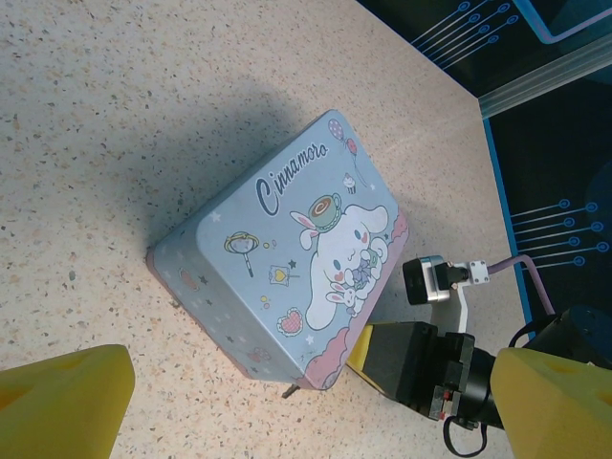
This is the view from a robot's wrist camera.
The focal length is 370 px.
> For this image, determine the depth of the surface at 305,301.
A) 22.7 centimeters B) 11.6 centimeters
A
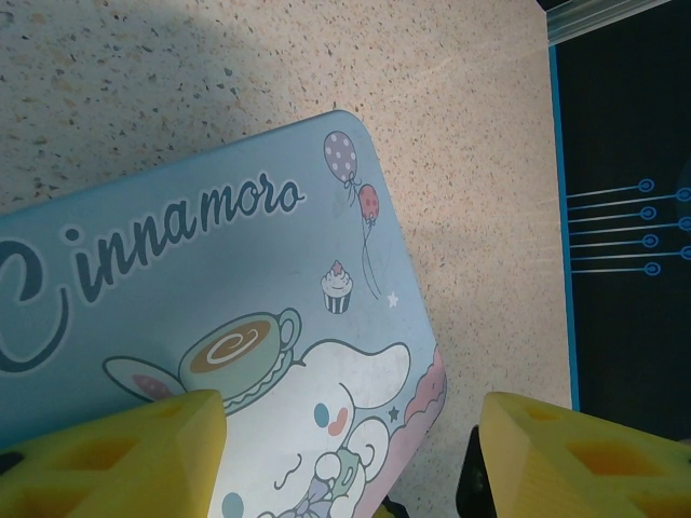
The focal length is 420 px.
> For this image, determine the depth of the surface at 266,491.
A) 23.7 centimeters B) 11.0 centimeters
B
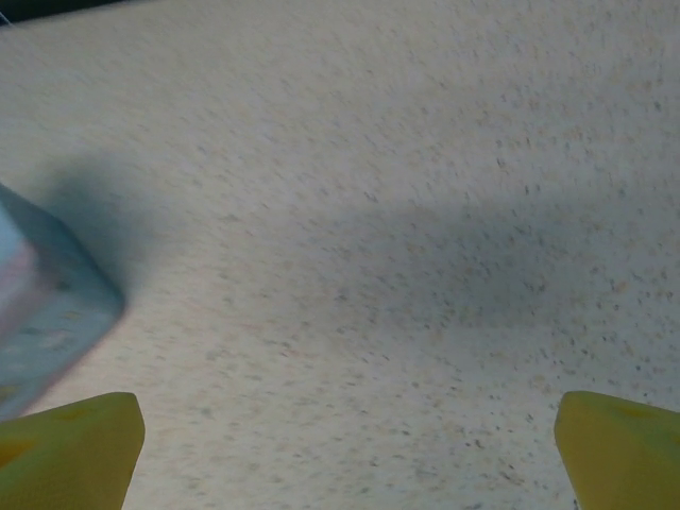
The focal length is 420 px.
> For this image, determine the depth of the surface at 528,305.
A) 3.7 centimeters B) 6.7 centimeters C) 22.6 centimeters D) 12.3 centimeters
C
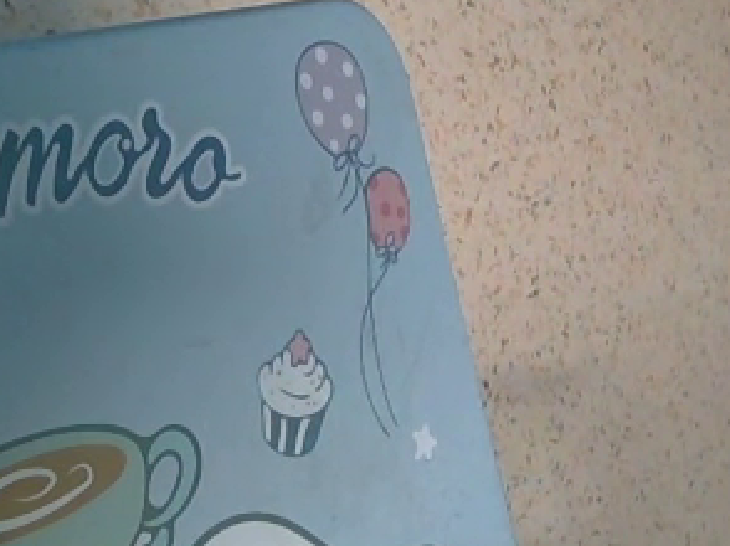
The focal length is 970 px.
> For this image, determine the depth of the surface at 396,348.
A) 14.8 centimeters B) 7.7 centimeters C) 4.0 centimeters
A
